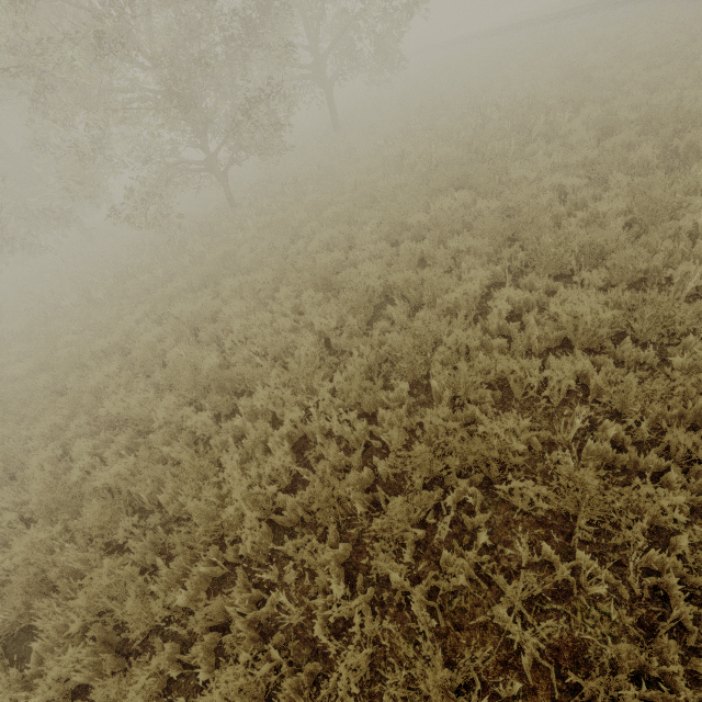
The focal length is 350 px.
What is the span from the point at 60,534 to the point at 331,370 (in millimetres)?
4425

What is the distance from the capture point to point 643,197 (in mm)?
5535

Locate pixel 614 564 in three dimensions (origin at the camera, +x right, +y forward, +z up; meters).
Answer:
(2.19, 2.91, -1.77)

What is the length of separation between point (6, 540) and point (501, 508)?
689cm

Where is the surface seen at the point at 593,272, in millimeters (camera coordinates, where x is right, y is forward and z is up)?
(3366, 4863, 1087)

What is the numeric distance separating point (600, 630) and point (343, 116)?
26.5 metres

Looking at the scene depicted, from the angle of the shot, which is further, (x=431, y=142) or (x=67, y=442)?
(x=431, y=142)

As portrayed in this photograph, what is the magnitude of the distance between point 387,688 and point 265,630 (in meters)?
1.26

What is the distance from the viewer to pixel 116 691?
11.1 ft

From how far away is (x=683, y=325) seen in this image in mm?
4016

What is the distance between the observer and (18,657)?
13.2 ft

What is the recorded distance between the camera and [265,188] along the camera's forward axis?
1412cm

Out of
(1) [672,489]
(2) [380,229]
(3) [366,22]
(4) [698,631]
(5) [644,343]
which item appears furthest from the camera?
(3) [366,22]

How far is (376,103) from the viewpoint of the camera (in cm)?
2038

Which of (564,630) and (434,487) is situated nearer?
(564,630)

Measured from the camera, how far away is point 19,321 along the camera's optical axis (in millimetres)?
11672

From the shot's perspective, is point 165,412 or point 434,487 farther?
point 165,412

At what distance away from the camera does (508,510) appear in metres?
3.46

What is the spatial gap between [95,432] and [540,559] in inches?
285

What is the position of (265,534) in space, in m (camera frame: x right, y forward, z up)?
(-0.95, 3.92, -2.05)

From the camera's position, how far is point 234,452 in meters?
4.75

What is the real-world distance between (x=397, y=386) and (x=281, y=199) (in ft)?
33.5

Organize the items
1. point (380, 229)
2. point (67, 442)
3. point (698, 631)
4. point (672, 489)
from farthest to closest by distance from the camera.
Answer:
1. point (380, 229)
2. point (67, 442)
3. point (672, 489)
4. point (698, 631)
